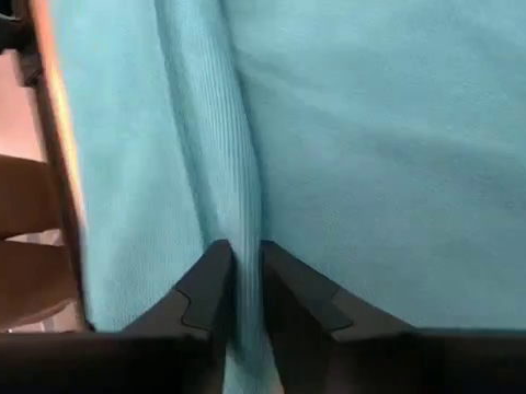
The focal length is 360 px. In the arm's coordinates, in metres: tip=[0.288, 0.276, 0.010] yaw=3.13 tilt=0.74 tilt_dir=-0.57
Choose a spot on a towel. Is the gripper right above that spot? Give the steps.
Towel: at (392, 142)
Going straight down, the gripper lands at: (249, 258)
Offset right in the picture ~ 0.039 m
Offset up in the picture ~ 0.032 m
Picture right, in the arm's axes = (cos(yaw), sin(yaw)) = (cos(3.13), sin(3.13)) = (-1.000, 0.012)
Picture up, in the arm's axes = (-sin(yaw), cos(yaw)) = (-0.012, -1.000)
Move = offset right * picture right + offset up * picture up = 0.039 * (-1.000, 0.012) + 0.032 * (-0.012, -1.000) = (-0.039, -0.032) m
Goal = tip + move = (0.288, 0.276) + (-0.039, -0.032) = (0.249, 0.244) m
Length of the move = sqrt((-0.039)**2 + (-0.032)**2) = 0.050 m
Lined up (within 0.02 m)? 0.050 >= 0.02, so no
